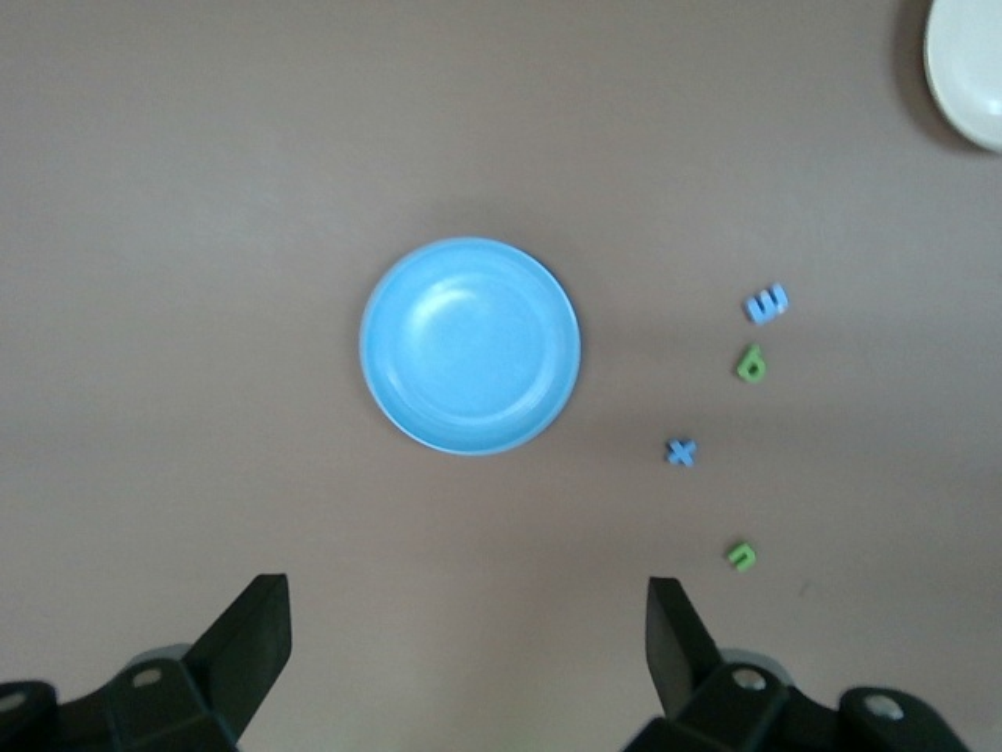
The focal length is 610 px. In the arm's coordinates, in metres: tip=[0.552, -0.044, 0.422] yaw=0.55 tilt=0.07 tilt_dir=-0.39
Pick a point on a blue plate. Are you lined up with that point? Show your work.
Blue plate: at (472, 337)
Where the gripper would land: (477, 384)
Gap right in the image ≈ -0.004 m
Gap up in the image ≈ 0.046 m
Image right, in the arm's axes = (cos(yaw), sin(yaw)) = (cos(0.55), sin(0.55)) = (0.853, 0.523)
Image up, in the arm's axes = (-sin(yaw), cos(yaw)) = (-0.523, 0.853)
Move = gap right × image right + gap up × image up = -0.004 × (0.853, 0.523) + 0.046 × (-0.523, 0.853) = (-0.027, 0.037) m
Goal = tip + move = (0.552, -0.044) + (-0.027, 0.037) = (0.525, -0.007) m
Length of the move = √((-0.027)² + 0.037²) = 0.046 m
Lined up (within 0.02 m)? 0.046 ≥ 0.02, so no
